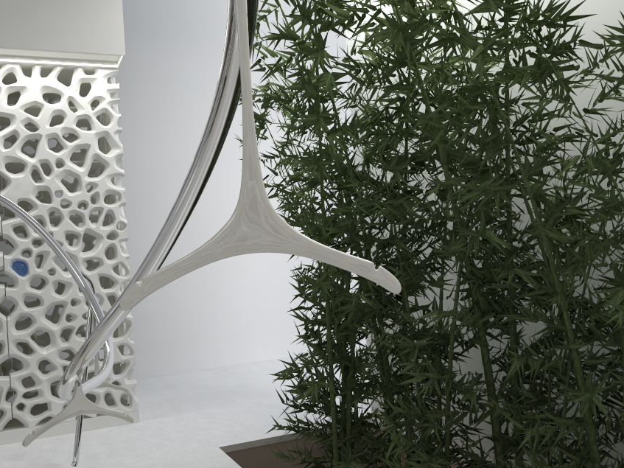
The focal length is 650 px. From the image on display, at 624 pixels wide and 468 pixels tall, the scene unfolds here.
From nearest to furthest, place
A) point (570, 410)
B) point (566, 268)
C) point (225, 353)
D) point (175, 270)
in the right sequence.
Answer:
point (175, 270)
point (566, 268)
point (570, 410)
point (225, 353)

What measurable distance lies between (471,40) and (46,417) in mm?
4980

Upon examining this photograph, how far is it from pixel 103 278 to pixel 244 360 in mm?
2488

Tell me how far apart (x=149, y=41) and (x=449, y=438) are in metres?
6.68

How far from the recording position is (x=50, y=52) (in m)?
5.39

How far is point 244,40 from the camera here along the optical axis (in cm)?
97

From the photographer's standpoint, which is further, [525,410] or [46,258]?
[46,258]

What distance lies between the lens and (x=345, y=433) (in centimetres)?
366

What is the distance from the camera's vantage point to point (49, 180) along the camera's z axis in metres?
5.52

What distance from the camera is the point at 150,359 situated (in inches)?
315

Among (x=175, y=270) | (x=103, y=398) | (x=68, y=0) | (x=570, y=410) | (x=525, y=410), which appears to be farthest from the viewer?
(x=103, y=398)

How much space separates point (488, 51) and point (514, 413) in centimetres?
209

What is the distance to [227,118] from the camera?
1585 millimetres

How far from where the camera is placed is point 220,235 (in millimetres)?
963

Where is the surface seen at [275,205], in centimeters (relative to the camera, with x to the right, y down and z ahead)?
(-48, -39, 878)

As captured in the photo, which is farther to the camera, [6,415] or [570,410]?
[6,415]

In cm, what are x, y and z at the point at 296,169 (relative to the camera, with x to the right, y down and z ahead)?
(-11, -45, 457)

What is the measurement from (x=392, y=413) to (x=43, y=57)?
422cm

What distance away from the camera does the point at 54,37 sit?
5.22 m

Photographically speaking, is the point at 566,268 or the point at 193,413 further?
the point at 193,413

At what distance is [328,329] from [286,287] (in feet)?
17.4

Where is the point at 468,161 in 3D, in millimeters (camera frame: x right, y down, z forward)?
(711, -328, 2971)

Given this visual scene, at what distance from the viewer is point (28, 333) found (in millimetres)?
5389
